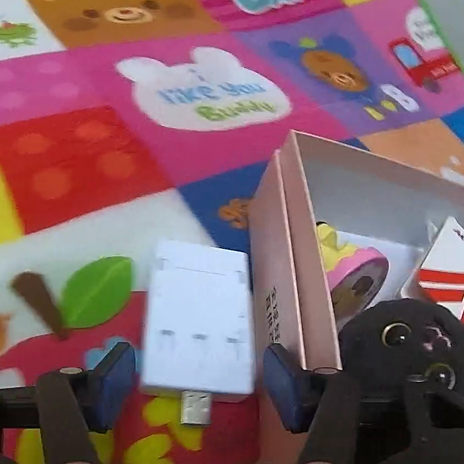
If the image were rotated 90 degrees clockwise, would the white USB adapter be below or above the tape roll?
=> above
After flipping this image so left swaps with right, is the tape roll on the right or left?
=> left
